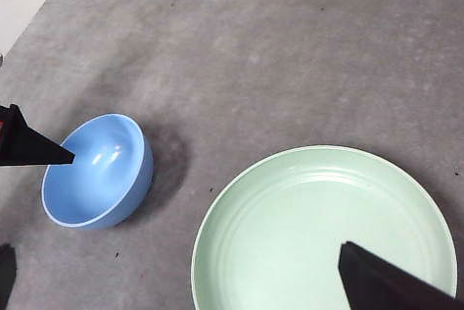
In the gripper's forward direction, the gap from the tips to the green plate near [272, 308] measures one hundred eighty-two millimetres.
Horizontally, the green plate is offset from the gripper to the right.
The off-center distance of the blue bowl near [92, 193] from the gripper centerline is ninety-nine millimetres left.
